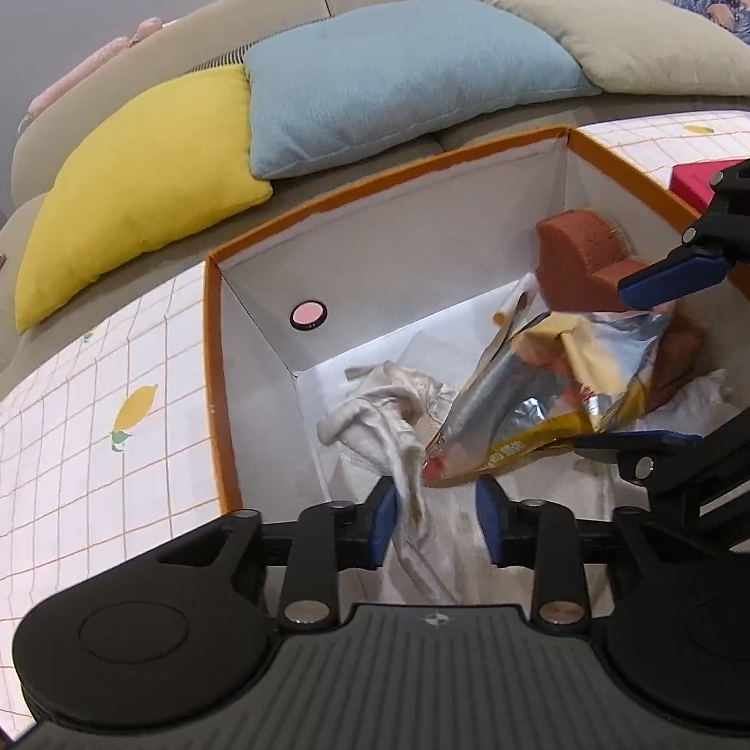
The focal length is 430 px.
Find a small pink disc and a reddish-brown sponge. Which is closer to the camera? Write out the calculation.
Small pink disc: pixel (307, 314), depth ~ 25.0 cm
Reddish-brown sponge: pixel (579, 250), depth ~ 20.9 cm
Compare the depths: 20.9 < 25.0
Answer: reddish-brown sponge
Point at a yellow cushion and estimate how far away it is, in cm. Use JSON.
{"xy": [138, 186], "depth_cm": 36.9}
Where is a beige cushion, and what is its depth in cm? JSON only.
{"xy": [656, 46], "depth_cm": 39.3}
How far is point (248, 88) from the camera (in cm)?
45.2
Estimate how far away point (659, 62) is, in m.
0.396
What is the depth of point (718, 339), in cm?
17.2
